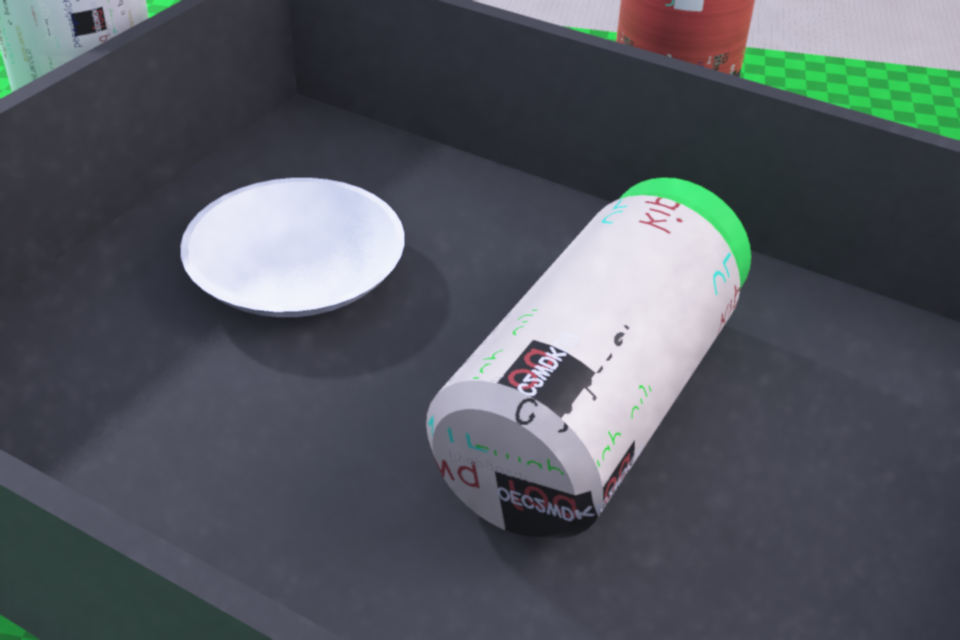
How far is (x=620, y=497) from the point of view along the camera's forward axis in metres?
0.381

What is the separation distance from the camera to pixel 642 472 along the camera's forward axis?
390 millimetres

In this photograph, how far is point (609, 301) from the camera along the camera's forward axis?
362 mm

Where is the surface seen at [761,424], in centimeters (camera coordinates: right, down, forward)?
(10.1, 3.7, 40.9)

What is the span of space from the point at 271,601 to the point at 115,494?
13.6 centimetres

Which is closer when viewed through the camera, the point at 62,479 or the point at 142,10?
the point at 62,479

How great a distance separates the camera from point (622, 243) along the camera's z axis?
386 mm

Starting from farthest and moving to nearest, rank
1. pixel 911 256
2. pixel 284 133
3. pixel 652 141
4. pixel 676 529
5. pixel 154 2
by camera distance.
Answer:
pixel 154 2, pixel 284 133, pixel 652 141, pixel 911 256, pixel 676 529

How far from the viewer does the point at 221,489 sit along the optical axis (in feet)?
1.244

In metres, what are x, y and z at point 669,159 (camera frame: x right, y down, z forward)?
(0.080, -0.068, 0.483)

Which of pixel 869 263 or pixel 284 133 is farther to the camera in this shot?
pixel 284 133

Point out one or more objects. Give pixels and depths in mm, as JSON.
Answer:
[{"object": "jar", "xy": [590, 361], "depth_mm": 344}]

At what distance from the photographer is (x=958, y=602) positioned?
13.91 inches

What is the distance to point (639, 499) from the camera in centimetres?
38.1

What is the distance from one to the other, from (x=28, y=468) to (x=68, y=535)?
0.072ft

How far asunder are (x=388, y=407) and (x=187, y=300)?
10.0 cm

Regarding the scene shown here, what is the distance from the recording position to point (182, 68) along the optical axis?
49.5 centimetres

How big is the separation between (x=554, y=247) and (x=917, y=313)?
14.9cm
